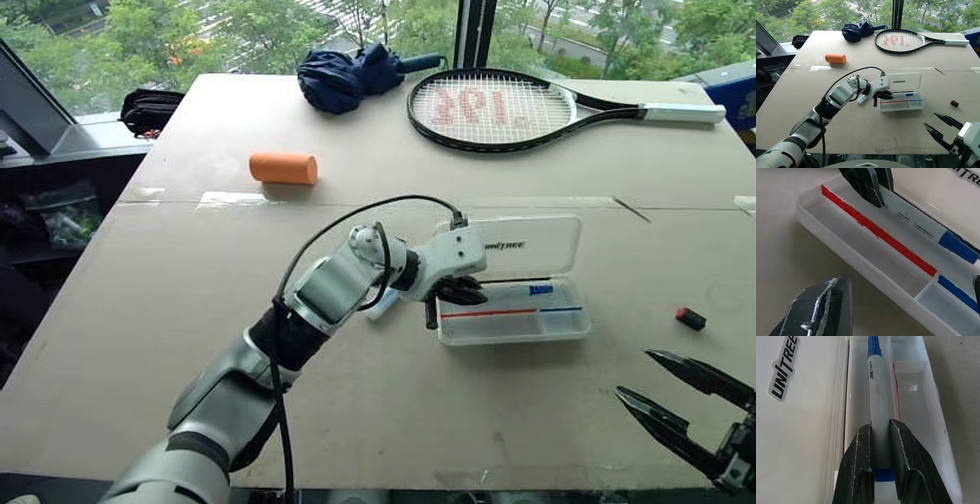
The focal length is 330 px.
1. What is the depth value of the point at (x=777, y=255)?
about 258 millimetres
2. What is the depth value of the point at (x=801, y=236)?
about 274 millimetres
3. What is the depth value of the point at (x=930, y=292)?
about 250 millimetres
4. What is the depth value of the point at (x=949, y=208)?
about 300 millimetres
5. What is the depth value of the point at (x=805, y=267)?
about 254 millimetres
6. What is the depth value of the point at (x=759, y=284)?
about 241 millimetres
7. Let me know the depth of the point at (x=851, y=269).
about 259 millimetres
